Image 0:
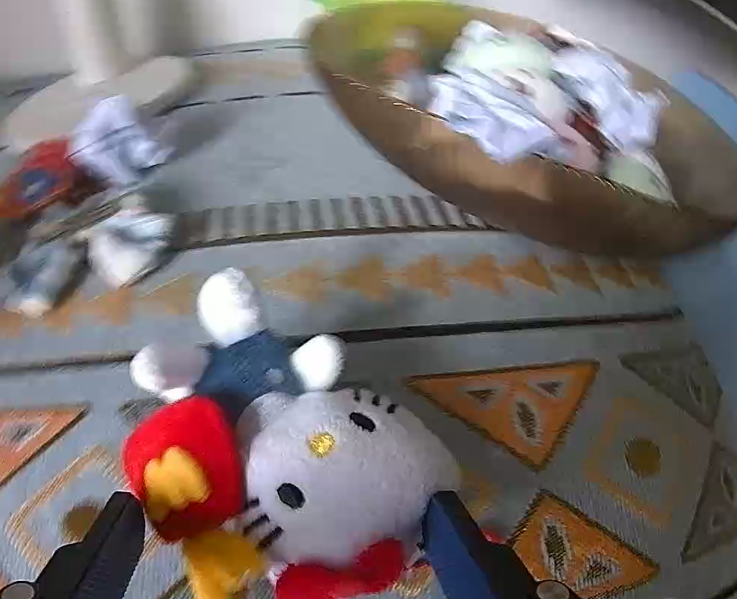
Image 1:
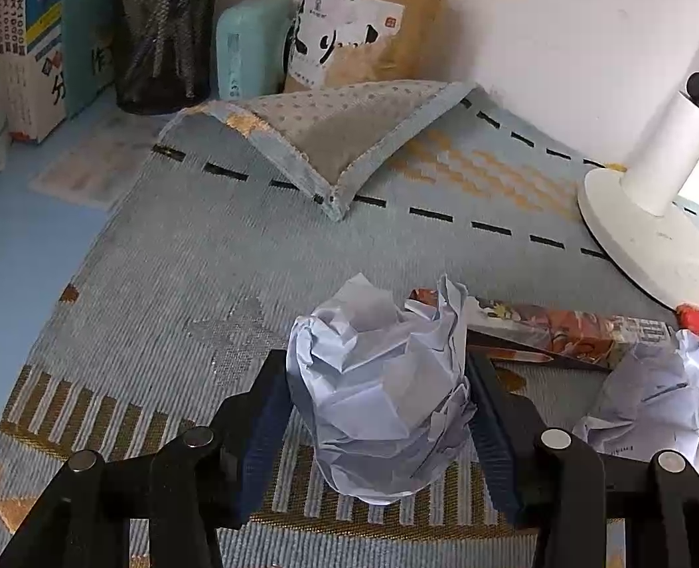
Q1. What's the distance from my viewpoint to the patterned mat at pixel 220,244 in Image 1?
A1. 181 millimetres.

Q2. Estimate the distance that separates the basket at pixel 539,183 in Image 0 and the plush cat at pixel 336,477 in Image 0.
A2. 109 millimetres.

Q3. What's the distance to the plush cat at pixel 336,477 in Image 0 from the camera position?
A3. 99 millimetres.

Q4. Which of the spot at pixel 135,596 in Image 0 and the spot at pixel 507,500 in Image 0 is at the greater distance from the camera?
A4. The spot at pixel 507,500 in Image 0.

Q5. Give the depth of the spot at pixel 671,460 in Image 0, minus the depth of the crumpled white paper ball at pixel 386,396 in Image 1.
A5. 64 millimetres.

